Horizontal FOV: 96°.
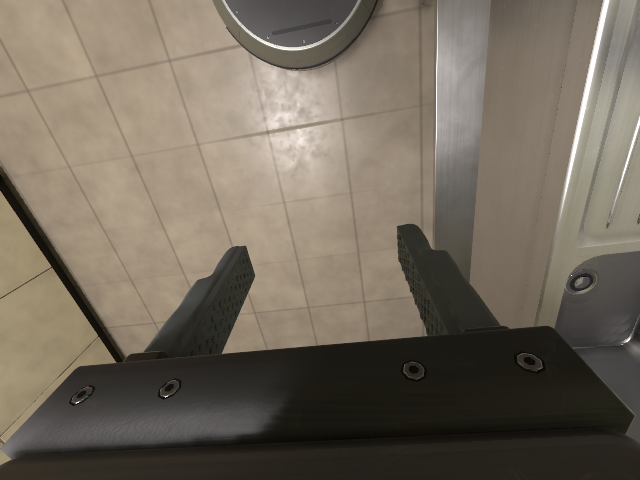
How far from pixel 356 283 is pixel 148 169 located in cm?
120.0

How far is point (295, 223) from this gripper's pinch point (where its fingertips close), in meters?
1.325

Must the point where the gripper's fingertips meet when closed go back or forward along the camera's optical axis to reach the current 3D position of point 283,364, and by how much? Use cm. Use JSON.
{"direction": "back", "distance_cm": 9.1}

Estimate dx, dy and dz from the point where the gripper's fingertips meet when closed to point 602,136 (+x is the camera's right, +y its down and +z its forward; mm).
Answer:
(393, -151, 250)

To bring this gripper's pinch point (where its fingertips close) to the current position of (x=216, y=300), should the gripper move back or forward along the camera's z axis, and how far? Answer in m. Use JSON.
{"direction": "back", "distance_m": 0.039}

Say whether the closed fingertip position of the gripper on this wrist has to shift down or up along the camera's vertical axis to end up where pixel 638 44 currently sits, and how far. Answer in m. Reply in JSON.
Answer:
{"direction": "up", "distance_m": 0.250}

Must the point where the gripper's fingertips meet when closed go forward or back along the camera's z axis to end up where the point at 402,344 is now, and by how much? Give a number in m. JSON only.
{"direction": "back", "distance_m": 0.091}

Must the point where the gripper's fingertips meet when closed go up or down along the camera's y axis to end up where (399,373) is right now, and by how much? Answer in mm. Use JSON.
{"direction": "down", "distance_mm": 19}

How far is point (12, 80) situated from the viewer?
1229 mm

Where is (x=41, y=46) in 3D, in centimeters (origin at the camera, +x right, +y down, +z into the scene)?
(-112.8, -78.3, 116.8)

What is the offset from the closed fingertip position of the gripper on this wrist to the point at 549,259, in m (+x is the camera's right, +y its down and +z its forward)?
(0.391, 0.027, 0.340)

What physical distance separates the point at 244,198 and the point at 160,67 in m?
0.623

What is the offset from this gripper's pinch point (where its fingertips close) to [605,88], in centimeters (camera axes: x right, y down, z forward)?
(37.2, -20.4, 22.4)

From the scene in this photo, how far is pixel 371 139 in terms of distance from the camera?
49.98 inches

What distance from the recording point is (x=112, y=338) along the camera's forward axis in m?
1.902

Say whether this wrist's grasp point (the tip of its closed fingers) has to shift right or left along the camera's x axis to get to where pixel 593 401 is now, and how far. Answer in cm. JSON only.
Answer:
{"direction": "right", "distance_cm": 4.2}

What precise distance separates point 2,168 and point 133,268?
2.444 ft

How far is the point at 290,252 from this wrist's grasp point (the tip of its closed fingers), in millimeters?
1404

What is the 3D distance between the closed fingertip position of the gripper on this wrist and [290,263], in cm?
143.9

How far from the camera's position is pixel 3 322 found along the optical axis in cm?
130.5
